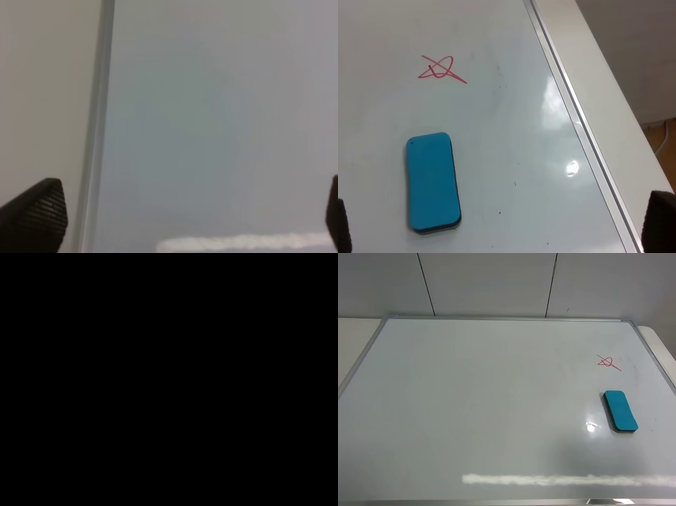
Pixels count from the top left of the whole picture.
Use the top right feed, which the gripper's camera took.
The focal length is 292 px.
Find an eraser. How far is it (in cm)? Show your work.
Location: (433, 183)
Edges: (407, 186), (455, 179)
Size in the image = √((455 - 407)² + (186 - 179)²) = 49 px
Physical size ≈ 6.0 cm
Depth = focal length · physical size / size in the image = 292 · 6.0 / 49 = 35.8 cm
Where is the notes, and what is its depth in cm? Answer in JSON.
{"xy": [441, 69], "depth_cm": 51.0}
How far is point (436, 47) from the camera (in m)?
0.544
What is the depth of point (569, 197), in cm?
36.7
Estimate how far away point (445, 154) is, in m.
0.392
